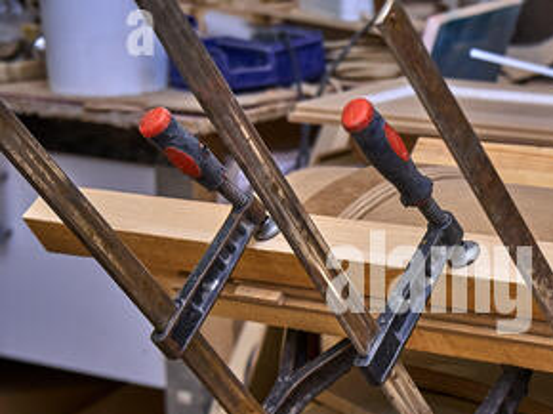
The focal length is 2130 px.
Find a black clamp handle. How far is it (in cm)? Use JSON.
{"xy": [386, 151], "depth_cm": 206.8}
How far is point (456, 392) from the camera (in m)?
2.72
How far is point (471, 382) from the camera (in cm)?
270.3
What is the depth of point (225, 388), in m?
2.46
